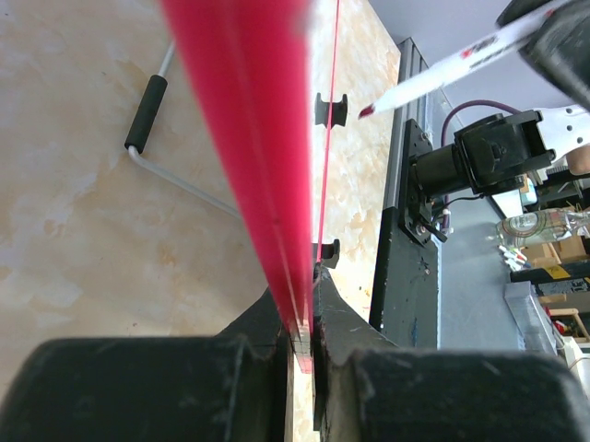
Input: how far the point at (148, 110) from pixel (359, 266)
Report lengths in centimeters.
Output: 23 cm
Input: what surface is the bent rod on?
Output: A tan, mottled surface that looks like stone or tile.
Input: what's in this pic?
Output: A wrist-camera view of a black gripper with a bright pinkish-red strip running up from it, over a tan mottled surface with a bent metal rod and part of another robot arm in view.
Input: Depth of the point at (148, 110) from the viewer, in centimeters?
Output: 21 cm
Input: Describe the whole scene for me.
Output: A black gripper at the bottom edge has a bright pinkish-red strip extending up from it, blurry near the top. Behind it are a bent metal rod with a black sleeve and a couple of small black spool-shaped parts on a tan mottled surface. On the right, a white pen-like object with a reddish tip sticks out from a dark gripper-like part, with black robot hardware, a clear plastic bottle and other clutter further back.
